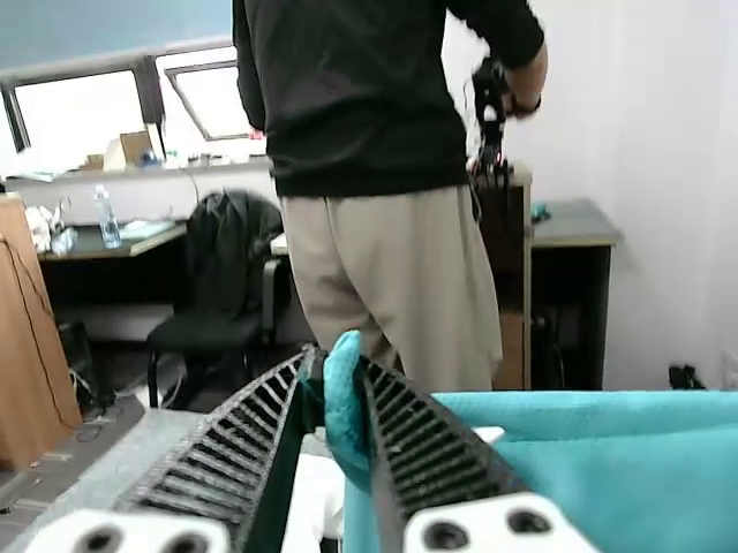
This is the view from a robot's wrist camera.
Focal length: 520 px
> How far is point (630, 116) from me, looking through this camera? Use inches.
Point (630, 116) sits about 53.5 inches away.
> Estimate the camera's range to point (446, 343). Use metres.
Roughly 0.809 metres.
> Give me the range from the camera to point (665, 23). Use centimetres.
Point (665, 23) sits about 124.3 centimetres away.
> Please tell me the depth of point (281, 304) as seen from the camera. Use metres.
Point (281, 304) sits about 1.934 metres away.
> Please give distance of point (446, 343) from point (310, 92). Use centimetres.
About 42.2 centimetres, straight-line.
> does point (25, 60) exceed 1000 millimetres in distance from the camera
yes
